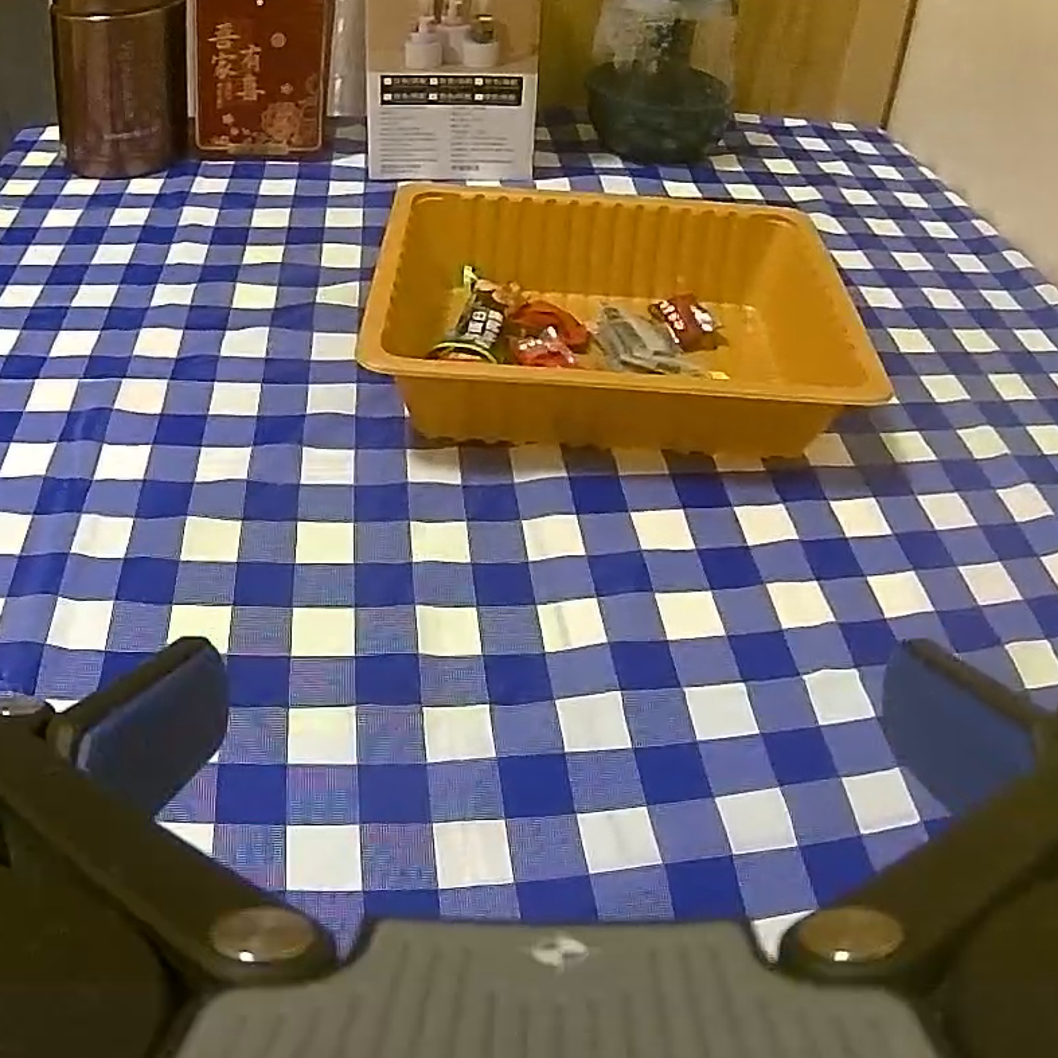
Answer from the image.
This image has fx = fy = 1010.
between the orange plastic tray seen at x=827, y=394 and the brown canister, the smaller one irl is the brown canister.
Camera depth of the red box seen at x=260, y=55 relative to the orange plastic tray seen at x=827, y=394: farther.
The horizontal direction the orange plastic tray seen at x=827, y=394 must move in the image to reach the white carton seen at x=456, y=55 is left.
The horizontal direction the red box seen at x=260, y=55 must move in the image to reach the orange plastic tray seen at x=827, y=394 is right.
